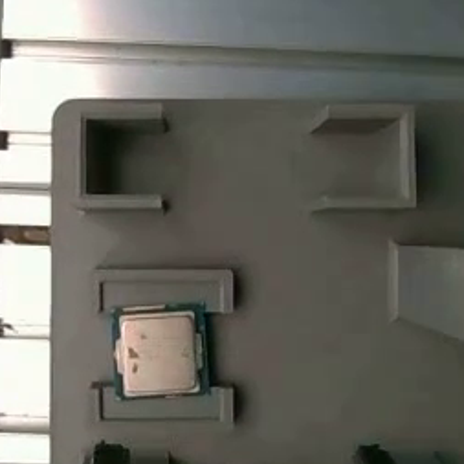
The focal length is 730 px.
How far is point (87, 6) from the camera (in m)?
0.313
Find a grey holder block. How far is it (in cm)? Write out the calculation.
Location: (114, 287)
Endpoints: (94, 291), (233, 291)
Span in pixels = 233 - 94 = 139 px
Real span ≈ 5.6 cm
Distance from the camera = focal length · real span / span in pixels = 730 · 5.6 / 139 = 29.4 cm
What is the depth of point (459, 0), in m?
0.315
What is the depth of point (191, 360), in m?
0.287
